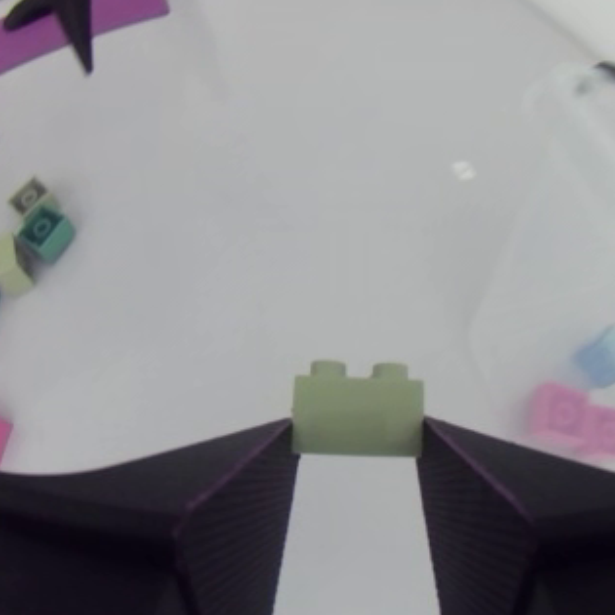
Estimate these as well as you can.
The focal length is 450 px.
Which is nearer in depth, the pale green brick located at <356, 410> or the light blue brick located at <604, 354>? The pale green brick.
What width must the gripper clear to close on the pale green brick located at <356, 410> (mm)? 18 mm.
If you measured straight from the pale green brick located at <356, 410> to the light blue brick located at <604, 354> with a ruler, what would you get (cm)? 10.1 cm.
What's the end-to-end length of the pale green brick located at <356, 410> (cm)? 3.0 cm.
